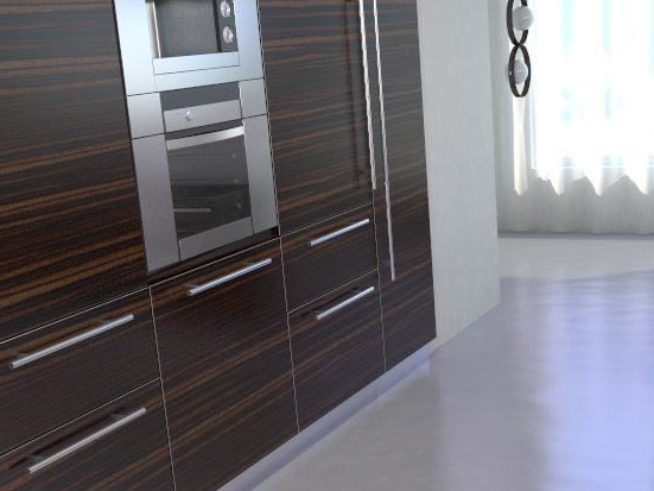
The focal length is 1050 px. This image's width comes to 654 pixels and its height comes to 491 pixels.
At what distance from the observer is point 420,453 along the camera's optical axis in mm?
4114

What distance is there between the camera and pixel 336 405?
4428mm

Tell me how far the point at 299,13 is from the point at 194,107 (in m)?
0.80

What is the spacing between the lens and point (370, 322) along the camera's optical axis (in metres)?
4.69

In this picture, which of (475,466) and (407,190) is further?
(407,190)

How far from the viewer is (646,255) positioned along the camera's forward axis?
728cm

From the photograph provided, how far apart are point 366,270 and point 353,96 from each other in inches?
29.6

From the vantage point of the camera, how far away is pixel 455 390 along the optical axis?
4.82 meters

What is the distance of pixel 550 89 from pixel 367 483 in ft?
16.3

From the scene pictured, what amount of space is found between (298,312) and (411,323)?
1077 millimetres

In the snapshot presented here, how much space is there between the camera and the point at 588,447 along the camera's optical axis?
4038mm

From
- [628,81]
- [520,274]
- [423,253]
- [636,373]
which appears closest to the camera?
[636,373]

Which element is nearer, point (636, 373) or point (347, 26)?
point (347, 26)

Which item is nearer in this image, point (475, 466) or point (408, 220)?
point (475, 466)

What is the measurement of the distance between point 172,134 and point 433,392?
1.99 meters

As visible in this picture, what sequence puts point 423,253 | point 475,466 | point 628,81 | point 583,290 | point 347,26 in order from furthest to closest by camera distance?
point 628,81 > point 583,290 > point 423,253 > point 347,26 > point 475,466

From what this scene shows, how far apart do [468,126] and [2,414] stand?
361 cm

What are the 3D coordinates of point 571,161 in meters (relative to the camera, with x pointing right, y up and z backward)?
(1.87, 0.64, -8.14)

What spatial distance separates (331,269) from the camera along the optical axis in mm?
4370

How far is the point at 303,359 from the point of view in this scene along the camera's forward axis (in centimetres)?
418

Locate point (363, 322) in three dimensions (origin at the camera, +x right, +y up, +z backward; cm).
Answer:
(16, -34, -463)

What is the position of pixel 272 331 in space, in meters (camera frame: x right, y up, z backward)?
(-0.21, -0.32, -3.97)

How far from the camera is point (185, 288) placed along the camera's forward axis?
349 centimetres
